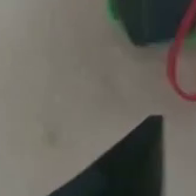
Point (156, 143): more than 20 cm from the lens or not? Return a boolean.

false

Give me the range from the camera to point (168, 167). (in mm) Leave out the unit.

143

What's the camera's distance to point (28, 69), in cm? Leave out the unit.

14.0

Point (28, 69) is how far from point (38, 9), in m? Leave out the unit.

0.021

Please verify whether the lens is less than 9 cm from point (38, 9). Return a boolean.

false

